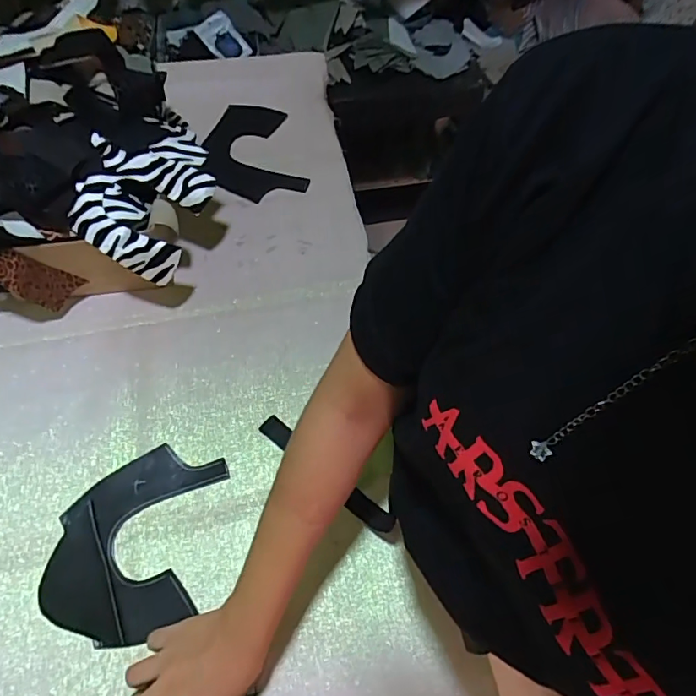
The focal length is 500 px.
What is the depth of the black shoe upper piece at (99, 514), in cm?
53.3
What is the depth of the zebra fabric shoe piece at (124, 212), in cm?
60.0
